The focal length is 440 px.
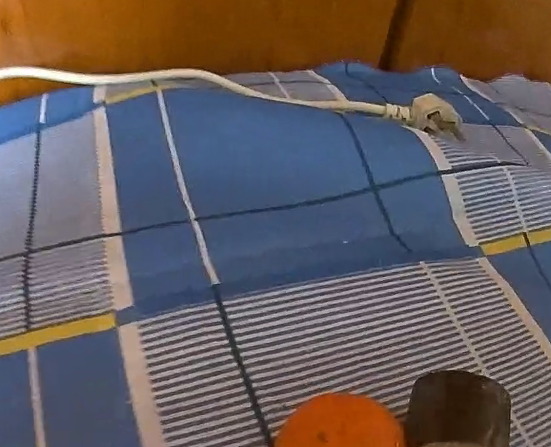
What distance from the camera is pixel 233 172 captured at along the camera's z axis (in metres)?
0.23

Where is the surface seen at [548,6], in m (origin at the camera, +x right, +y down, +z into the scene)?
(0.286, -0.271, 0.385)

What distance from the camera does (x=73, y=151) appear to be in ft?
0.76

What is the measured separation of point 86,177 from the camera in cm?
21.9

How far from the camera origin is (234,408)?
0.451 ft

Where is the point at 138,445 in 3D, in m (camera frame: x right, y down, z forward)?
(-0.046, 0.068, 0.124)

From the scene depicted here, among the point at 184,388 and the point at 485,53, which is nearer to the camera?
the point at 184,388

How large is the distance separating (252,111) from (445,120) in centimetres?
13.4

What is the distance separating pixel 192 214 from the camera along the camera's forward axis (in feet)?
0.67

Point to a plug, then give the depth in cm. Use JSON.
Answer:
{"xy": [435, 113], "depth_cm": 28.2}

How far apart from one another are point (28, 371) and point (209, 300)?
2.99 inches

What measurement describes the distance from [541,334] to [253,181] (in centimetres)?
16.0

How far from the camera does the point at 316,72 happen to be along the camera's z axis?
0.36m

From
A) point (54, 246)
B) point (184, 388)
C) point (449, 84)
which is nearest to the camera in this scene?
point (184, 388)

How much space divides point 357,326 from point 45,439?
12.4cm

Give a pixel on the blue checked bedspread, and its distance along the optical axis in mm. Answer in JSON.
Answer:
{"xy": [35, 420], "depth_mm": 124}

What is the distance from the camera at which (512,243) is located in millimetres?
218

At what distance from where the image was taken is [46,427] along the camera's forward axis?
123mm

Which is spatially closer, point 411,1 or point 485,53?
point 411,1
